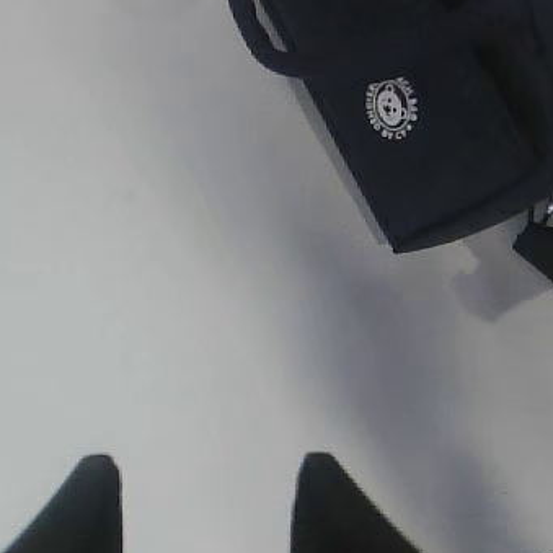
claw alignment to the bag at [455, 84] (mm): 116 to the right / 35 up
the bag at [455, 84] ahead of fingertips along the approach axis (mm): 283
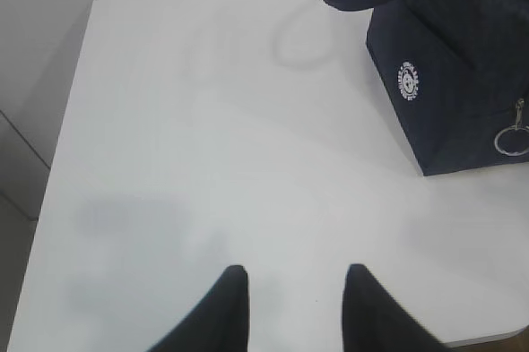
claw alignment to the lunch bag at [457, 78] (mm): 116 to the right / 30 up
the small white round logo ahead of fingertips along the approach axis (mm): 278
